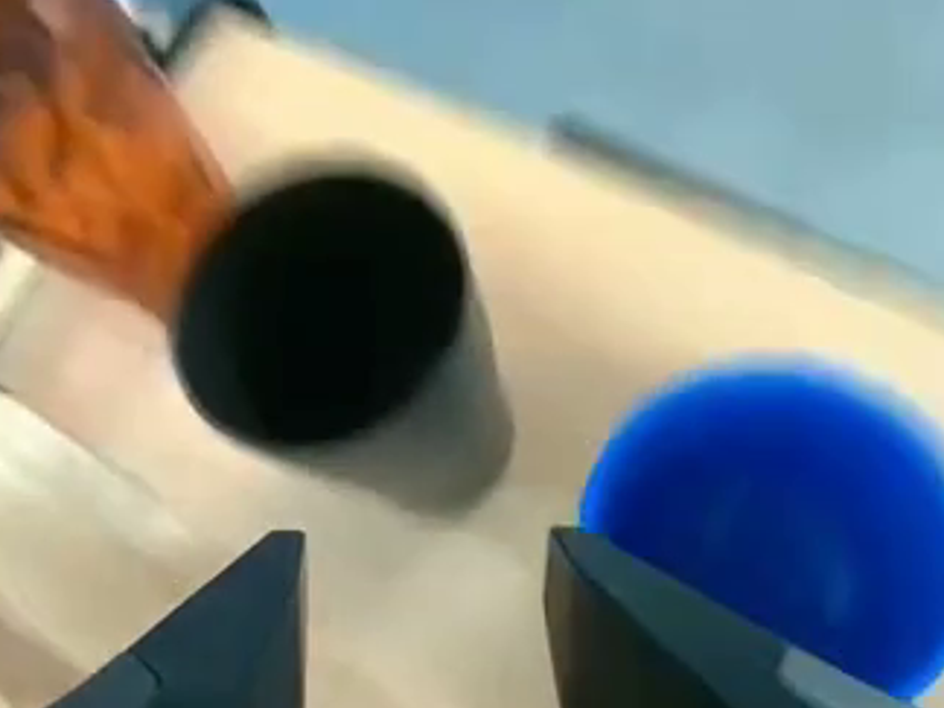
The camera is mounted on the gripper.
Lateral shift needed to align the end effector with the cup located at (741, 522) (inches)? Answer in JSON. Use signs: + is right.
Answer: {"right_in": 4.5}
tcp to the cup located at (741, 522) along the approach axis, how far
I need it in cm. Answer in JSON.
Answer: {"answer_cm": 17.4}
